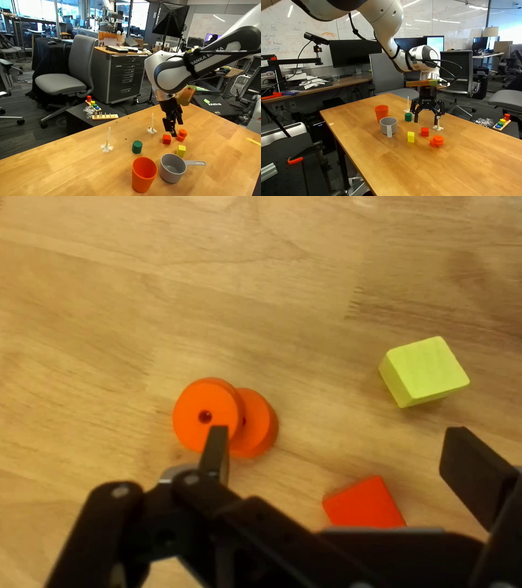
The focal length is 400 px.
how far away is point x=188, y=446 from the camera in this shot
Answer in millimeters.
About 203mm.

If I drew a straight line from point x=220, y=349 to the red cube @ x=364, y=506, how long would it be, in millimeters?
About 127mm.

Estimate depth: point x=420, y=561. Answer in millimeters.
About 87mm.

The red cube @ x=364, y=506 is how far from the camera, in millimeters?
About 195mm.

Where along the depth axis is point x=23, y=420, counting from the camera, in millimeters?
About 265mm.

